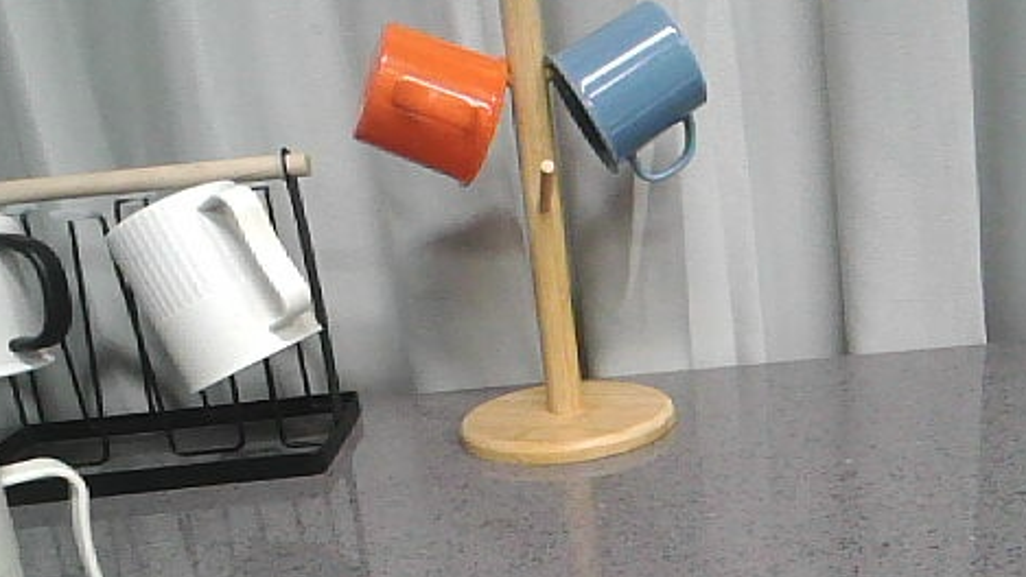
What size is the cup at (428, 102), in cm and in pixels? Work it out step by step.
Real span ≈ 7.2 cm
Edges: (368, 82), (496, 126)
Span in pixels = sqrt((496 - 368)^2 + (126 - 82)^2) = 135 px
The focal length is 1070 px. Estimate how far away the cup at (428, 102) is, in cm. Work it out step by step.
Distance from the camera = focal length * real span / span in pixels = 1070 * 7.2 / 135 = 57.1 cm
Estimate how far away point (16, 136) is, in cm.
76.5
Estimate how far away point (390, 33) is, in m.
0.592
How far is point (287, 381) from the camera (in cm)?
76.8
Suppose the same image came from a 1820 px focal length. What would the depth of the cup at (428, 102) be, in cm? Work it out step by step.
Distance from the camera = focal length * real span / span in pixels = 1820 * 7.2 / 135 = 97.1 cm
